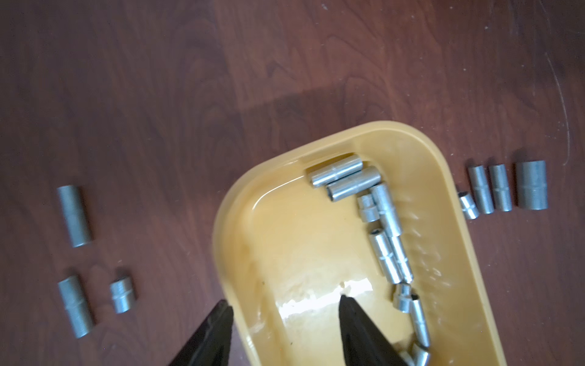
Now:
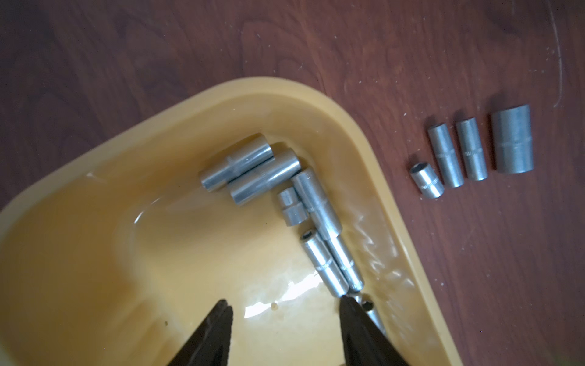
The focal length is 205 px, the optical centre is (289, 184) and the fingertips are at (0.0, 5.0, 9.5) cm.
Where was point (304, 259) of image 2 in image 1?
[369, 250]
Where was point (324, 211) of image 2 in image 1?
[391, 215]
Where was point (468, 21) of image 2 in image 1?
[501, 96]
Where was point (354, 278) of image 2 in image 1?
[406, 271]
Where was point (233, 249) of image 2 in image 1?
[319, 234]
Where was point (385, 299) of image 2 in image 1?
[430, 291]
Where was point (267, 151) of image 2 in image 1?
[358, 165]
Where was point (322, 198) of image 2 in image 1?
[391, 205]
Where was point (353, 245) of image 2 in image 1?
[409, 245]
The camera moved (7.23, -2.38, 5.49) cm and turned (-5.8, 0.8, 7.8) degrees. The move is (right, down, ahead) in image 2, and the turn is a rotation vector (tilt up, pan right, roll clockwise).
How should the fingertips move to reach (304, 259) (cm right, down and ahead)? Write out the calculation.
In image 1: (369, 250)
Lens distortion: small
With the camera's turn undone = (369, 250) rotated by (5.8, -0.8, -7.8) degrees = (370, 217)
Disparity in x = 370 − 304 = 66 px
Pixels from centre = 370 − 289 = 81 px
Depth = (focal length × move right − pixels from centre × move ahead) ÷ disparity = (205 × 7.23 − 81 × 5.49) ÷ 66 = (1482.15 − 444.69) ÷ 66 = 1037.46 ÷ 66 = 15.7 cm
Right of the camera ≈ 1.2 cm
Down from the camera ≈ 5.4 cm
From the fingertips = (right, down, depth) − fingertips = (1.2, 5.4, 15.7) − (0.0, 5.0, 9.5) = (1.2, 0.4, 6.2) cm
Between the fingers? no
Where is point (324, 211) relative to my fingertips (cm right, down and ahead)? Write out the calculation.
In image 1: (391, 215)
Lens distortion: small
With the camera's turn undone = (391, 215) rotated by (5.8, -0.8, -7.8) degrees = (389, 180)
Disparity in x = 389 − 324 = 65 px
Pixels from centre = 389 − 289 = 100 px
Depth = (focal length × move right − pixels from centre × move ahead) ÷ disparity = (205 × 7.23 − 100 × 5.49) ÷ 65 = (1482.15 − 549) ÷ 65 = 933.15 ÷ 65 = 14.4 cm
Right of the camera = (x − centre x) × depth ÷ focal length = (324 − 289) × 14.4 ÷ 205 = 2.5 cm
Down from the camera = (y − centre y) × depth ÷ focal length = (211 − 184) × 14.4 ÷ 205 = 1.9 cm
From the fingertips = (right, down, depth) − fingertips = (2.5, 1.9, 14.4) − (0.0, 5.0, 9.5) = (2.5, -3.1, 4.9) cm
Between the fingers? no
